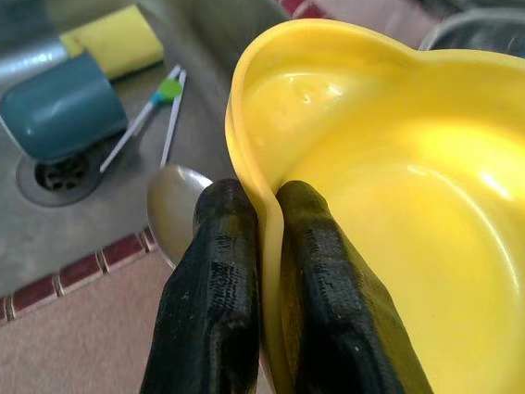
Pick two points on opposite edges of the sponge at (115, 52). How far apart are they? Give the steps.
Actual size ≈ 6.5 cm
Endpoints: (101, 19), (125, 74)
Size in pixels = √((125 − 101)² + (74 − 19)²) = 60 px
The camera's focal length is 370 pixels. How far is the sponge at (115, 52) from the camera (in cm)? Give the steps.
Depth = focal length × actual size ÷ size in pixels = 370 × 6.5 ÷ 60 = 40.1 cm
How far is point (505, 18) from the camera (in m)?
0.215
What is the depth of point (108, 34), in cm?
40.3
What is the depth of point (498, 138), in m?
0.121
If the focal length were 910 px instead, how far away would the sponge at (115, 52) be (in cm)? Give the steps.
Depth = focal length × actual size ÷ size in pixels = 910 × 6.5 ÷ 60 = 98.6 cm
